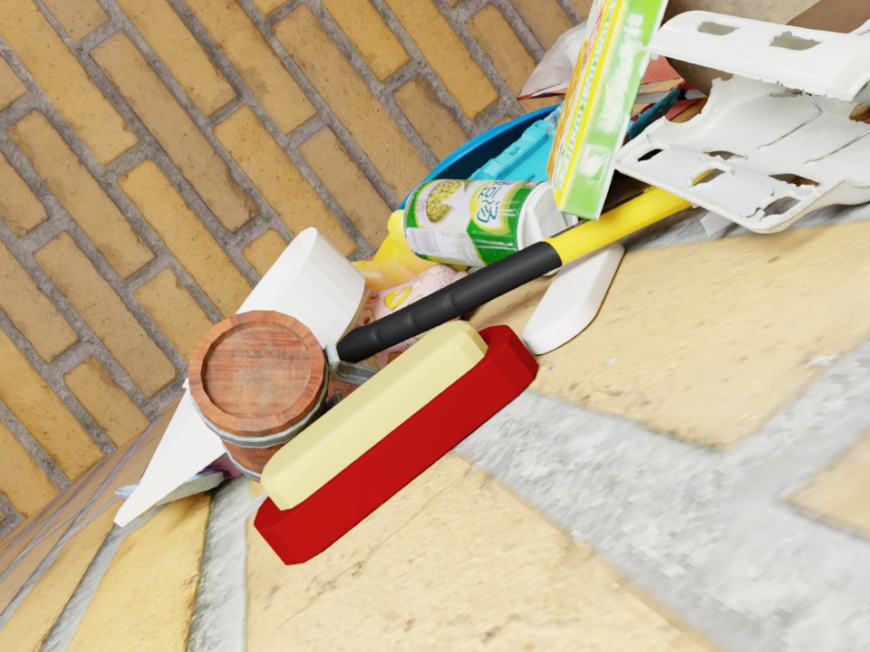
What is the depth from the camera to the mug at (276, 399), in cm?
52.7
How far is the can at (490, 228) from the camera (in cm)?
62.7
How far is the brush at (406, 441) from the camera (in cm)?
44.8
